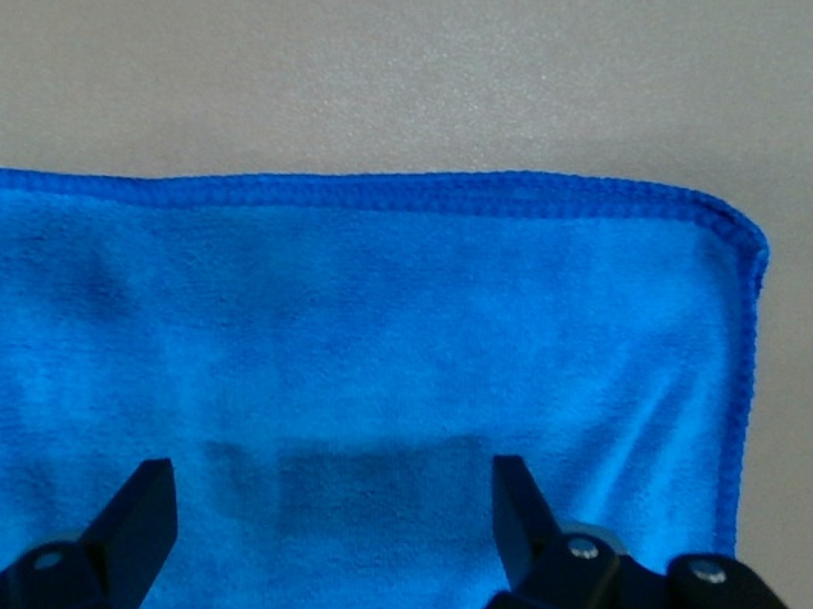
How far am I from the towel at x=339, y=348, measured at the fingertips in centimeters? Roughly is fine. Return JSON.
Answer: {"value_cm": 4}
